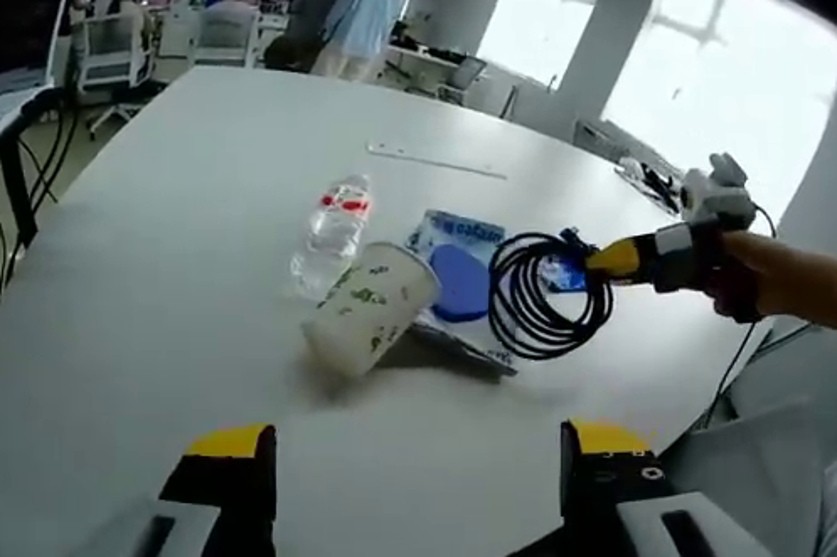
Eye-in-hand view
From end to end, how long is the paper cup at (376,300) (cm)? 9.6 centimeters
Does the paper cup at (376,300) have a width larger than 3 centimeters? yep
